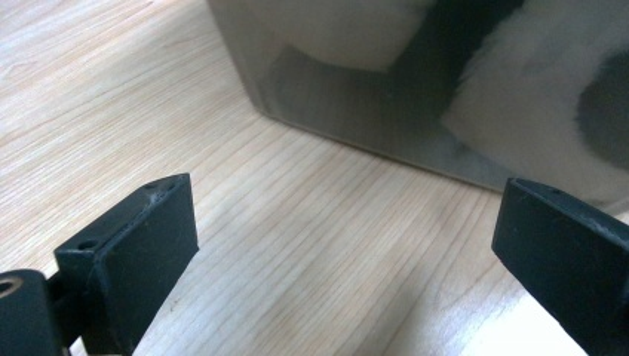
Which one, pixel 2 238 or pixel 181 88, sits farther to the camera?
pixel 181 88

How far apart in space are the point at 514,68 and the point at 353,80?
2.15 inches

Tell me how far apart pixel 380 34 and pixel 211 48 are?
0.489 ft

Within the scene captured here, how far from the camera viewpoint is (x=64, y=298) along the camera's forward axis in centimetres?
5.7

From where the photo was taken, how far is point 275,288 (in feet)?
0.433

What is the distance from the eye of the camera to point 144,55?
8.47 inches

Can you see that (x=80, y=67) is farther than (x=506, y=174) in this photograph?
Yes

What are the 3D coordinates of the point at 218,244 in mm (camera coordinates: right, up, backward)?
(-43, -29, -143)

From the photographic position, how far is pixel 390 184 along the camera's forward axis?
15.5 centimetres

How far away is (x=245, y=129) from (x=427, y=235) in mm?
108

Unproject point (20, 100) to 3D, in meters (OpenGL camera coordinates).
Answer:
(-0.182, 0.049, -0.198)

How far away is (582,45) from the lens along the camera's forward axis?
0.082 meters

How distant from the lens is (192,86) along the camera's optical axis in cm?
19.7

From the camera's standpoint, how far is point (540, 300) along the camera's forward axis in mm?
79

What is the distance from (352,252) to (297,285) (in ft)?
0.088

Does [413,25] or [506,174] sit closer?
[413,25]

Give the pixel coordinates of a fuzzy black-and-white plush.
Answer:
(519, 82)

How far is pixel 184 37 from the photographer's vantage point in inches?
8.80

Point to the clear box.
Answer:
(414, 95)
